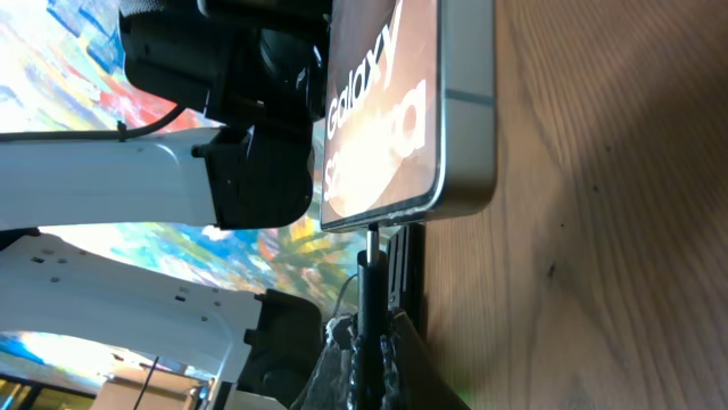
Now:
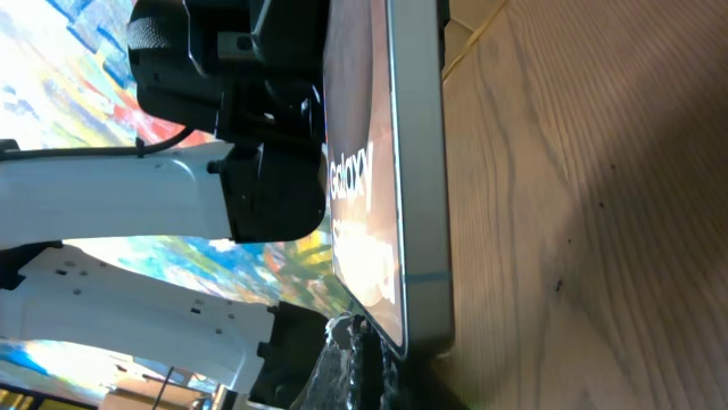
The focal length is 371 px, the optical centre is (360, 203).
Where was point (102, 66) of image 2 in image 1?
[86, 50]
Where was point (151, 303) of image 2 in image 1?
[134, 291]
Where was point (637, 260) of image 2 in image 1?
[631, 243]
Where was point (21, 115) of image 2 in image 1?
[3, 102]
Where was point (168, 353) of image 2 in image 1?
[152, 343]
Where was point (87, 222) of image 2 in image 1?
[60, 207]
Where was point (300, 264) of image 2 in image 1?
[295, 253]
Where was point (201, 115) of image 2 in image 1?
moved
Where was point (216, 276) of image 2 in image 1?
[210, 265]
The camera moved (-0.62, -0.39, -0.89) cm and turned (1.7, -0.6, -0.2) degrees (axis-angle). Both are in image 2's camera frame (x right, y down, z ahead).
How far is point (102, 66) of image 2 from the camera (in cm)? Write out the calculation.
Same point in image 1: (86, 50)
Lens distortion: small
Corrected for the turn = (86, 50) rotated by (-1.7, 0.6, 0.2) degrees = (96, 63)
Disparity in x = 96 - 102 = -6 px, too small to triangulate
Depth ≈ 83.1 cm
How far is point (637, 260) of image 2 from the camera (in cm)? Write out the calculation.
Same point in image 1: (631, 243)
Lens distortion: small
Corrected for the turn = (631, 243) rotated by (-1.7, 0.6, 0.2) degrees = (638, 255)
Disparity in y = 255 - 260 = -5 px, too small to triangulate
Depth ≈ 22.8 cm
